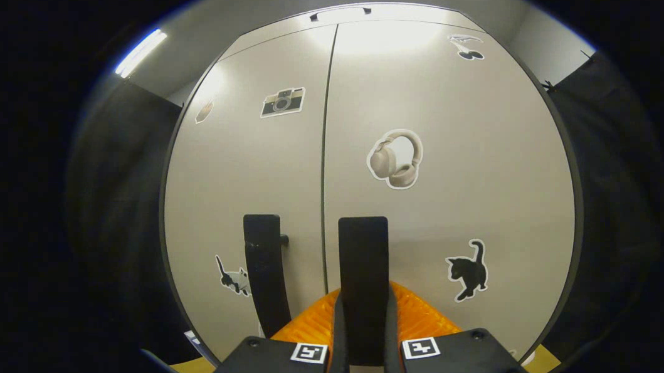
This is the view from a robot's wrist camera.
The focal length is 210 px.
Input: what's the real distance the black cat sticker @ (467, 270) to the headphone sticker @ (395, 158)
Give it in mm. Leave out the unit.
Output: 113
Input: what's the real distance the spot at (468, 259) to the spot at (305, 62)
Give it in mm. Leave out the unit.
Output: 279
Input: what's the real distance the spot at (401, 327) to the spot at (211, 137)
Give it in mm. Leave out the unit.
Output: 264
